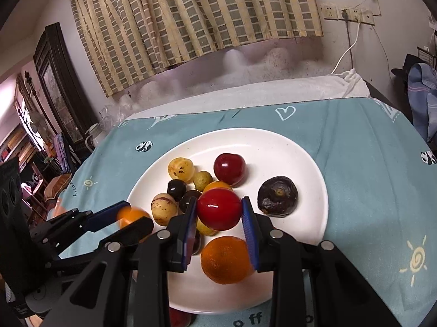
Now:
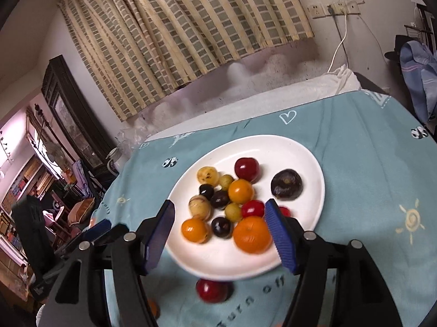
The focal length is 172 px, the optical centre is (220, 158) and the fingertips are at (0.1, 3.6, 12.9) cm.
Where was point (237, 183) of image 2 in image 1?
[215, 185]
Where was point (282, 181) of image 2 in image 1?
[273, 192]
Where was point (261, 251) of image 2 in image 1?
[236, 280]
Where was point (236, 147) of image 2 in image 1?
[221, 138]
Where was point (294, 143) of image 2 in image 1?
[292, 144]
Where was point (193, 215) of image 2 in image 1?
[154, 218]
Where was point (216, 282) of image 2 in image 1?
[177, 311]
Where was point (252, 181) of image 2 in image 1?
[234, 184]
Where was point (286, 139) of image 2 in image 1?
[283, 137]
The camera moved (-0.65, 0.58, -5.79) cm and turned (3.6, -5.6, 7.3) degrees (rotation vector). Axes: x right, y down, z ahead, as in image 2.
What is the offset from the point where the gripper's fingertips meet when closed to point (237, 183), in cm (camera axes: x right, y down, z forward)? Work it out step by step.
Match in image 1: (215, 185)
Lens distortion: small
Corrected for the turn = (215, 185) rotated by (-3.6, 5.6, -7.3) degrees = (236, 196)
Parallax in y = 196 - 183 = 13 px
Pixels from centre = 196 - 158 = 38 px
Depth = (focal length * move down - pixels from centre * move ahead) / parallax = (172 * 0.58 - 38 * (-5.79)) / 13 = (99.76 - (-220.02)) / 13 = 319.78 / 13 = 24.6 cm
Right of the camera = (x - centre x) * depth / focal length = (237 - 220) * 24.6 / 172 = 2.4 cm
Down from the camera = (y - centre y) * depth / focal length = (183 - 158) * 24.6 / 172 = 3.6 cm
From the fingertips = (right, down, depth) - fingertips = (2.4, 3.6, 24.6) - (0.1, 3.6, 12.9) = (2.3, 0.0, 11.7) cm
Between the fingers? no
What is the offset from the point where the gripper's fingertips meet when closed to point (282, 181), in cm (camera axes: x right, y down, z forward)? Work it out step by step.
Match in image 1: (273, 192)
Lens distortion: small
Corrected for the turn = (273, 192) rotated by (-3.6, 5.6, -7.3) degrees = (298, 196)
Parallax in x = 298 - 282 = 16 px
Pixels from centre = 298 - 220 = 78 px
Depth = (focal length * move right - pixels from centre * move ahead) / parallax = (172 * (-0.65) - 78 * (-5.79)) / 16 = (-111.8 - (-451.62)) / 16 = 339.82 / 16 = 21.2 cm
Right of the camera: about 7.9 cm
Down from the camera: about 3.0 cm
From the fingertips = (right, down, depth) - fingertips = (7.9, 3.0, 21.2) - (0.1, 3.6, 12.9) = (7.8, -0.6, 8.3) cm
Between the fingers? no
